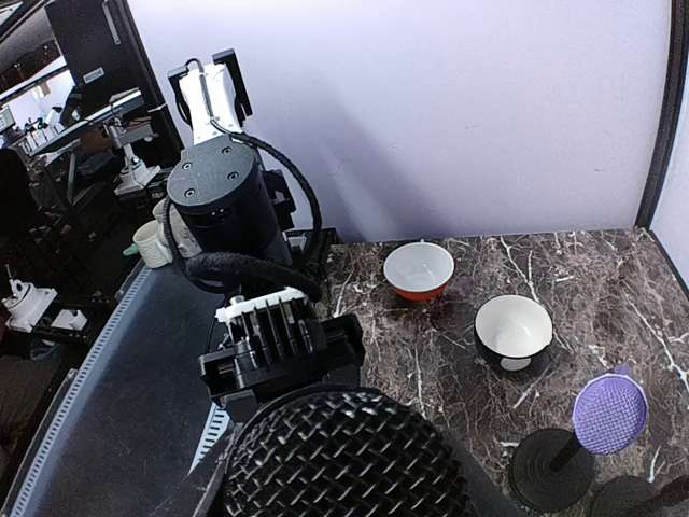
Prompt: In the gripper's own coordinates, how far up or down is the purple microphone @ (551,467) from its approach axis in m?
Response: Down by 0.282m.

